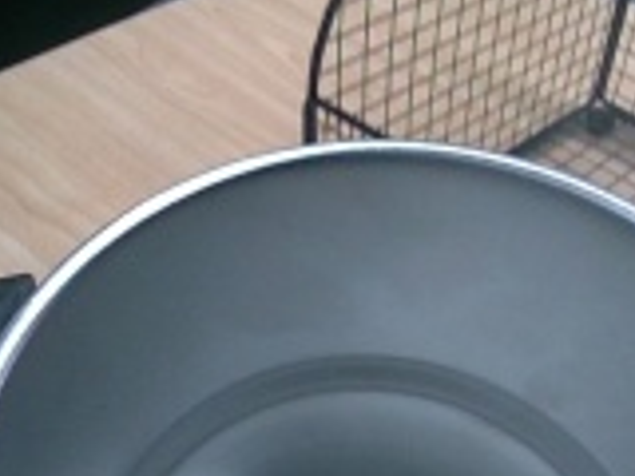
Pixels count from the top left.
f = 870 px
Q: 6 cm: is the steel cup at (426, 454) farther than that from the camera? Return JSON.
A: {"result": true}
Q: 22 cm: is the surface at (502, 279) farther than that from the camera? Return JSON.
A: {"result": false}
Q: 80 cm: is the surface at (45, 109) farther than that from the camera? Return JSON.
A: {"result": false}
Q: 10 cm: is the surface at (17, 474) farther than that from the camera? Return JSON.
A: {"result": false}
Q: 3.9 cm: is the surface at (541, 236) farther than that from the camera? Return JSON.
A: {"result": true}
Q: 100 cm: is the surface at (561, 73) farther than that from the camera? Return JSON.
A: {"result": false}
